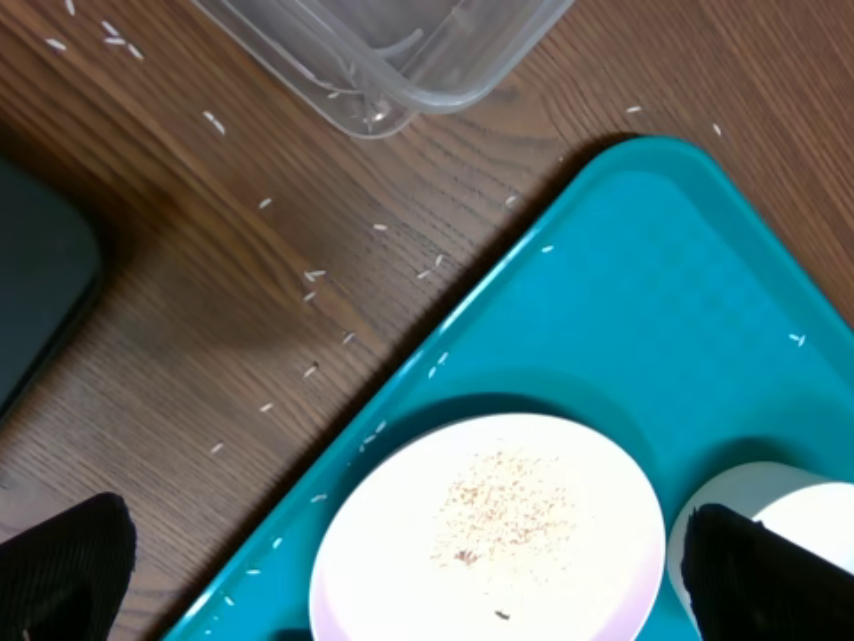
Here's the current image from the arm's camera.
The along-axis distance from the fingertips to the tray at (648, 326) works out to one hundred ninety-five millimetres.
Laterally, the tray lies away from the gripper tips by one hundred twenty-two millimetres to the right.
